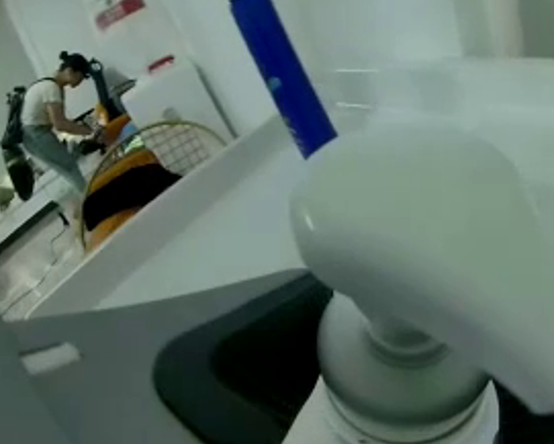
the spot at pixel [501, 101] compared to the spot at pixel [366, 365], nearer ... The spot at pixel [366, 365].
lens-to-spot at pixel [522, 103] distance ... 7.5 in.
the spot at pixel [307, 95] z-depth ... 9.5 in.
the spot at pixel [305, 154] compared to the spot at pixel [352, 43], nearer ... The spot at pixel [305, 154].
